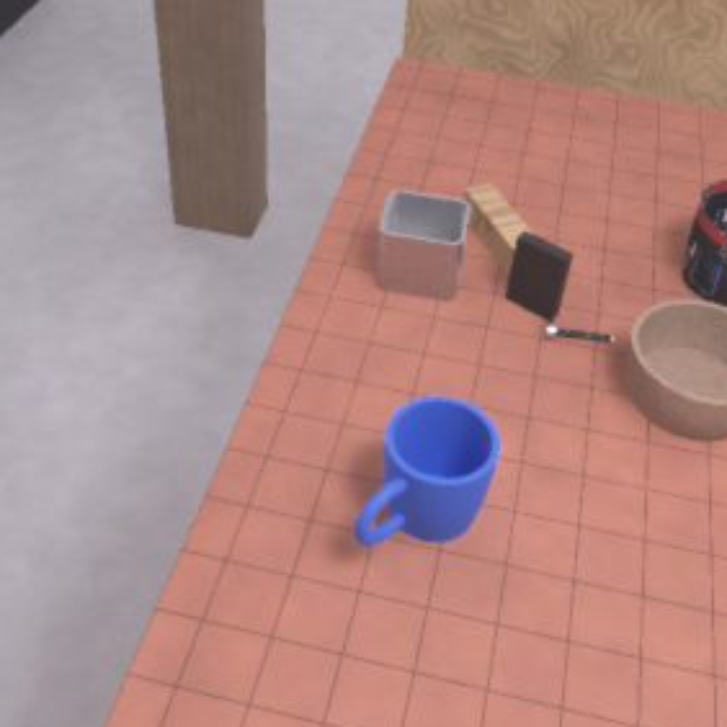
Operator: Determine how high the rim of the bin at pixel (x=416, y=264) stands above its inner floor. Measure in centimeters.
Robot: around 6.1 centimetres
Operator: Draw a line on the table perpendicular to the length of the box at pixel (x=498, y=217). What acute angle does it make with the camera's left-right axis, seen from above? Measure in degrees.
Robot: around 25°
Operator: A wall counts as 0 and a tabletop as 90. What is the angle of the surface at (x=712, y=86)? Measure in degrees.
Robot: around 0°
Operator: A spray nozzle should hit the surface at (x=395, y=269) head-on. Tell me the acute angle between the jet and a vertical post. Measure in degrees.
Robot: around 90°
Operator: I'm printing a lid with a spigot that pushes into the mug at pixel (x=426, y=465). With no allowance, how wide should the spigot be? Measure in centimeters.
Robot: around 6.7 centimetres
